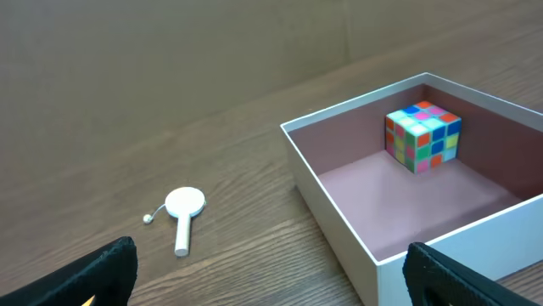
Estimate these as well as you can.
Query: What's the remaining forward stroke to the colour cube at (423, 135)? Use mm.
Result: 203 millimeters
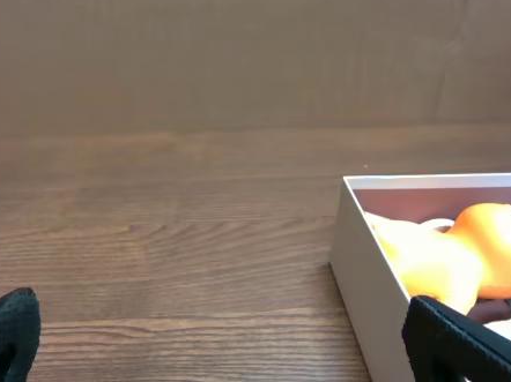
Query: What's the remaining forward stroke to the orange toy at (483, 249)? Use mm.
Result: 137 millimeters
